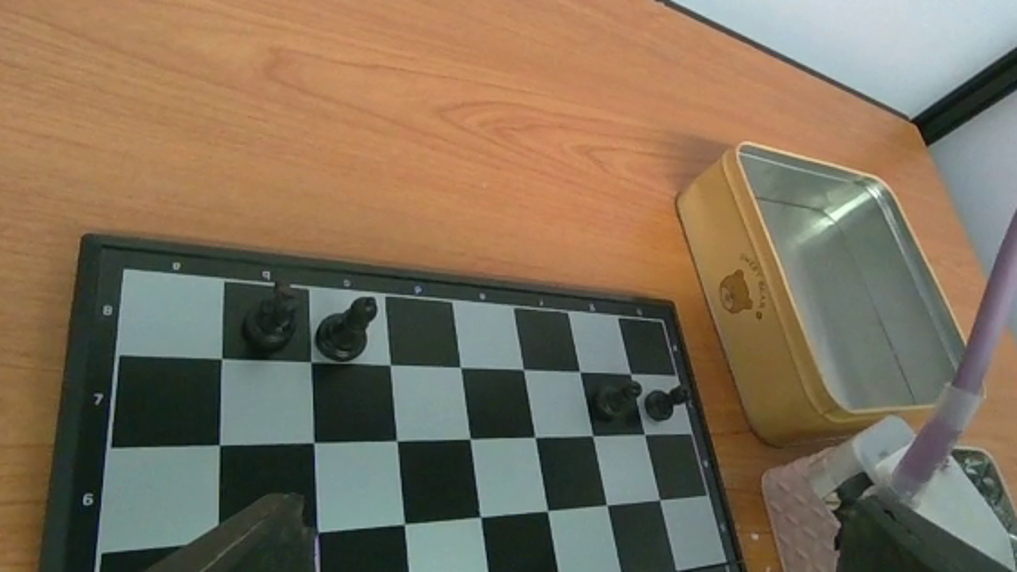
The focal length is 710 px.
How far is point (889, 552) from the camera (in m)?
0.077
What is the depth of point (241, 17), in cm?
34.8
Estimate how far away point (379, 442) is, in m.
0.269
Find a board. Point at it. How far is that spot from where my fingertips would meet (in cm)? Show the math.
Where the fingertips would meet: pixel (577, 543), depth ~ 9.5 cm
Board: pixel (527, 554), depth ~ 28.1 cm
Ahead = object depth - fingertip depth = 28.1 - 9.5 = 18.6 cm
Right of the fingertips ~ -1.7 cm
Down from the fingertips ~ 7.3 cm
Total distance = sqrt(ahead**2 + right**2 + down**2) = sqrt(18.6**2 + (-1.7)**2 + 7.3**2) = 20.1 cm
